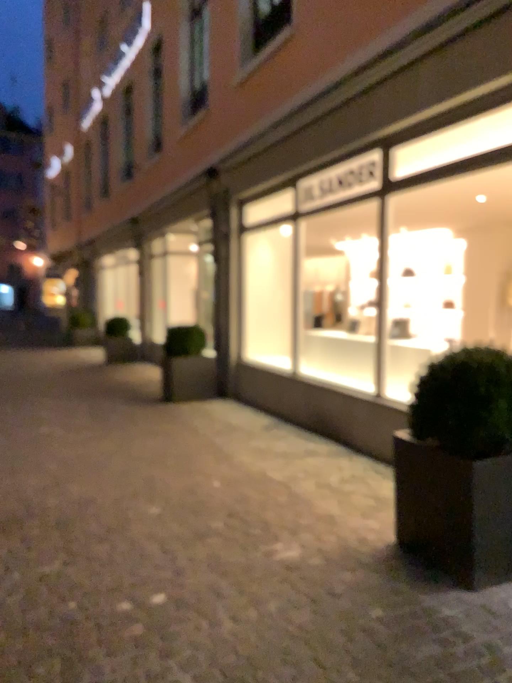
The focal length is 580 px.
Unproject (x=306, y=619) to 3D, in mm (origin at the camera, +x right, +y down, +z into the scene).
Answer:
(209, 1152, 2348)

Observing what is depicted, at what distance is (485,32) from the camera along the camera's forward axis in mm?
3412

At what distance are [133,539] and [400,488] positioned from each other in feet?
4.90

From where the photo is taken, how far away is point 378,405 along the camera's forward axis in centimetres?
461

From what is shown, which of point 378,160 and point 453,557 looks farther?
point 378,160

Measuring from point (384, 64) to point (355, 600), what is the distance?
3.51 meters

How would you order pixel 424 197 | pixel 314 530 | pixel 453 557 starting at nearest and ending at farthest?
pixel 453 557 → pixel 314 530 → pixel 424 197

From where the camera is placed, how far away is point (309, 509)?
11.7ft

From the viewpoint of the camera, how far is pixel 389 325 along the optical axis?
4.75 metres

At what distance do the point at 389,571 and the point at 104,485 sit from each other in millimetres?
2242

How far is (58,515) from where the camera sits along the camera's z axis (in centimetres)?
366

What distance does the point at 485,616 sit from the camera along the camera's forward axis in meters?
2.35

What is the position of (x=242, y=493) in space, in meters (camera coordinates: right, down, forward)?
(-0.08, 1.07, 3.90)

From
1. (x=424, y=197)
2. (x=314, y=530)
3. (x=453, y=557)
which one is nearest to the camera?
(x=453, y=557)

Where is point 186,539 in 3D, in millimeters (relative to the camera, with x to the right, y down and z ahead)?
(-376, 1128, 3199)

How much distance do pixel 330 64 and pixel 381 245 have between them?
161cm

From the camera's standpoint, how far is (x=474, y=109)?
362 centimetres

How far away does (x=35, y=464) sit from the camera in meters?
4.77

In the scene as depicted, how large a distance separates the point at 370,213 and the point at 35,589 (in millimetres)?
3603

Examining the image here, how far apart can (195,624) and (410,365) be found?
2.98m

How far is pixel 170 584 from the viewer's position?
2691 mm
